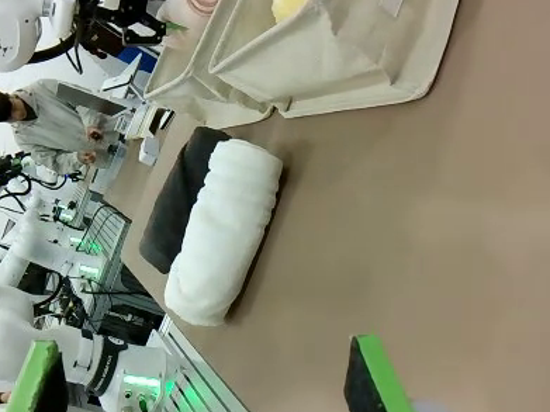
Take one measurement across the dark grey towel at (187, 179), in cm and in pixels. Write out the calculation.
Real span ≈ 21.0 cm
Opposite edges: (151, 263), (210, 129)
Span in the image = √((210 − 151)² + (263 − 129)²) = 146 px
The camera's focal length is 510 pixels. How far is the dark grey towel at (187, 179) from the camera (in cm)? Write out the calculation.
Depth = focal length × real span ÷ span in the image = 510 × 21.0 ÷ 146 = 73.4 cm
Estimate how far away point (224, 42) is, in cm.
62.0
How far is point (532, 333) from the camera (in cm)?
24.4
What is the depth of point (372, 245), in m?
0.405
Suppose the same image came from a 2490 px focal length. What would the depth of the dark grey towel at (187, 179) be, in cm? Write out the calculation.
Depth = focal length × real span ÷ span in the image = 2490 × 21.0 ÷ 146 = 358.2 cm
